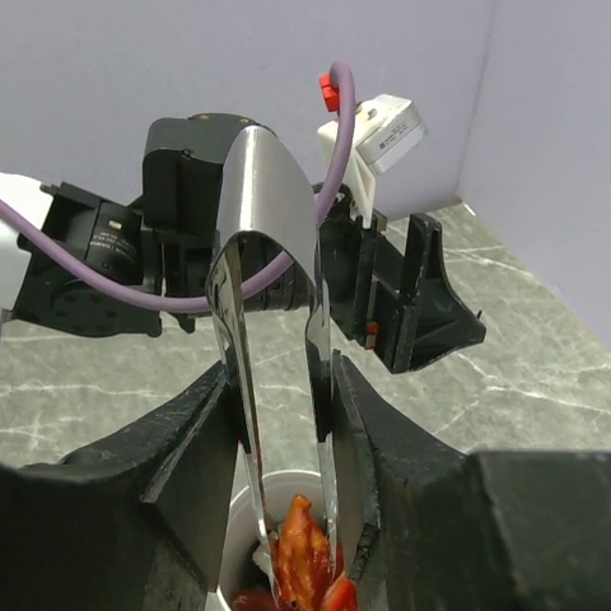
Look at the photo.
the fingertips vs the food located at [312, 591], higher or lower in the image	Higher
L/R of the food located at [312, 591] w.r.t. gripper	Right
